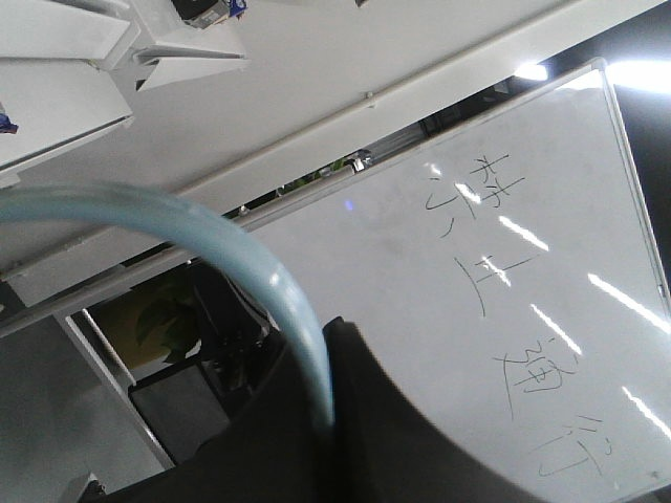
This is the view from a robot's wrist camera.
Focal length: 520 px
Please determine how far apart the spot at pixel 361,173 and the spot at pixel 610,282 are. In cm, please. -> 61.2 cm
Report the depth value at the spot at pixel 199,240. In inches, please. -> 3.4 in
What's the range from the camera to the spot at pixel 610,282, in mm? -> 1155 mm
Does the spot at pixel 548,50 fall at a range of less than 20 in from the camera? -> no
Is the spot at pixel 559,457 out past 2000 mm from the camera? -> no
